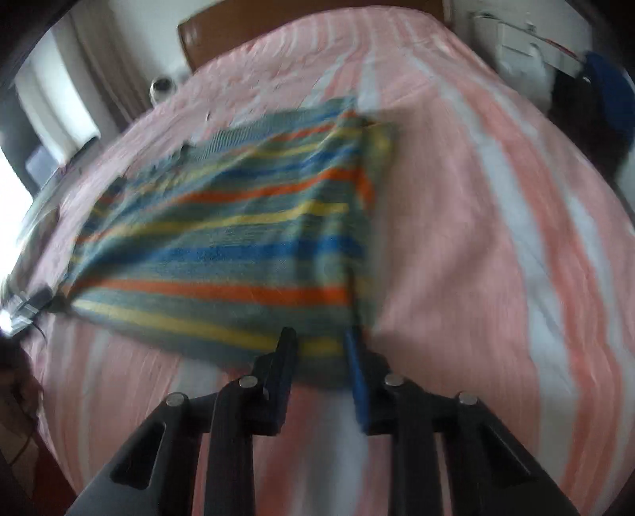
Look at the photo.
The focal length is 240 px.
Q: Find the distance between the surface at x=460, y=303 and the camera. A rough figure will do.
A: The z-distance from the camera to the surface at x=460, y=303 is 10 centimetres.
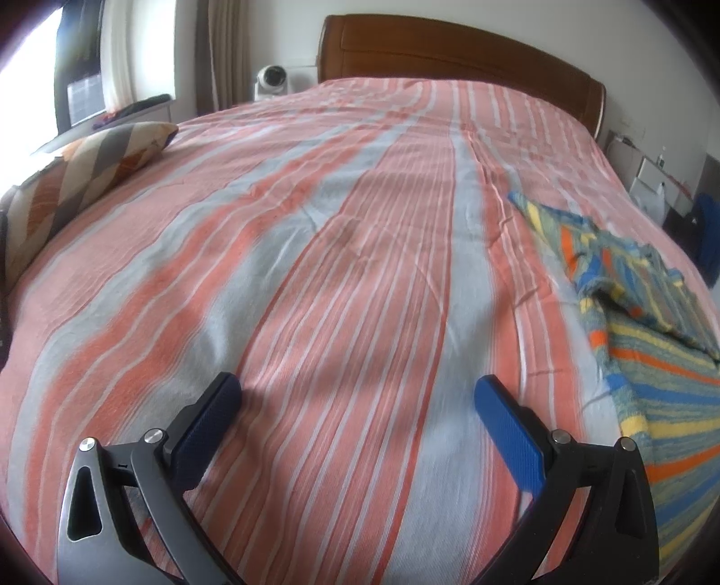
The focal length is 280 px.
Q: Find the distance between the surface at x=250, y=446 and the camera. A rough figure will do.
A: The z-distance from the camera to the surface at x=250, y=446 is 8 centimetres.
